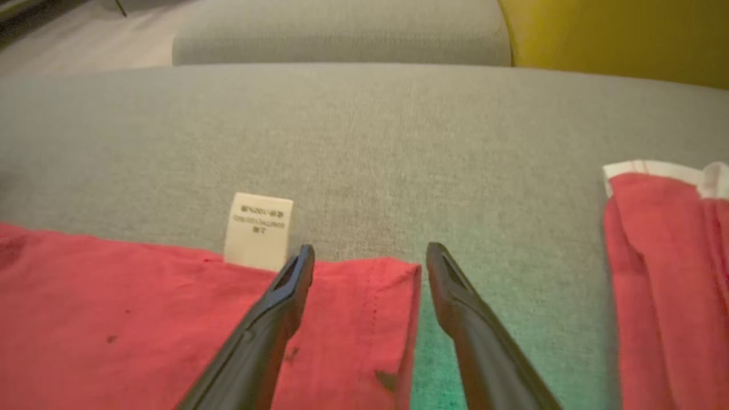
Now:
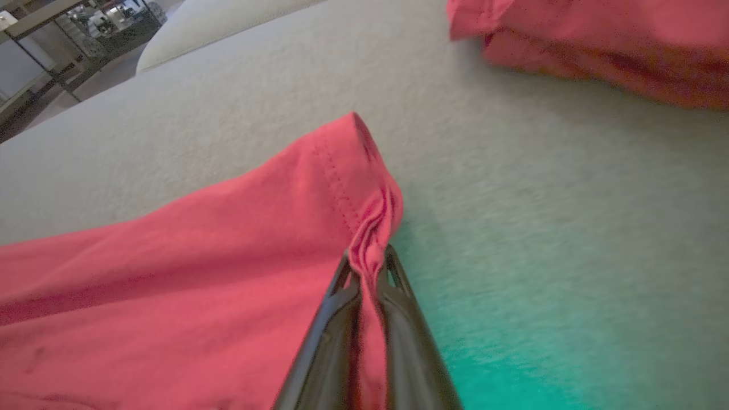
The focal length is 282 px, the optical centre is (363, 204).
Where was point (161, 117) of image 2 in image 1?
[142, 233]
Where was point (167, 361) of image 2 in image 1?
out of view
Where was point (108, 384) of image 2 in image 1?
out of view
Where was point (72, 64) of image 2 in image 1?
out of view
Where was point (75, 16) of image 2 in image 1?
out of view
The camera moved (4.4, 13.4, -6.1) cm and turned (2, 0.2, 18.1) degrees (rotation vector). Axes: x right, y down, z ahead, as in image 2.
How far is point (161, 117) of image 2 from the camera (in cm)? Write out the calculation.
Same point in image 1: (142, 233)
Lens distortion: small
With the camera's turn undone = (142, 233) rotated by (-2, -0.2, -18.1) degrees = (160, 311)
Parallax in y = 311 − 117 = 194 px
Pixels from centre = 311 − 204 = 107 px
Depth = (focal length × move down − pixels from centre × move ahead) ÷ parallax = (282 × 13.4 − 107 × (-6.1)) ÷ 194 = (3778.8 − (-652.7)) ÷ 194 = 4431.5 ÷ 194 = 22.8 cm
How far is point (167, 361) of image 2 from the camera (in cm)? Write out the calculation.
Same point in image 1: out of view, so can't triangulate
Depth ≈ 9.2 cm
